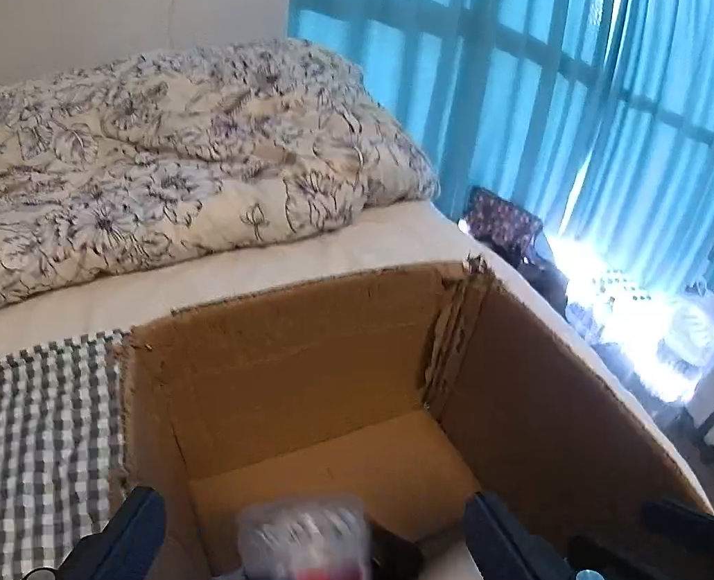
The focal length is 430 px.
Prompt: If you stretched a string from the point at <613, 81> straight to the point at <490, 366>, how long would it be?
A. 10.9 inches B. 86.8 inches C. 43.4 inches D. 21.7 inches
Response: B

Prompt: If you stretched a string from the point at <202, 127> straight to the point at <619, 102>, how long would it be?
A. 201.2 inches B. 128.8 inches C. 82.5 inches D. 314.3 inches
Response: C

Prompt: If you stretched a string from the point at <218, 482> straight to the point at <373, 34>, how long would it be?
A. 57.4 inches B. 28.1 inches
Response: A

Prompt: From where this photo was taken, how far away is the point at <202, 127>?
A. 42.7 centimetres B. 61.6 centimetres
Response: B

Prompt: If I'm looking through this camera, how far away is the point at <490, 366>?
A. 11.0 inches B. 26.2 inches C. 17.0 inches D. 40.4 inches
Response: A

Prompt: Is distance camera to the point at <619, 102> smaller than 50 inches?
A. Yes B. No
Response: B

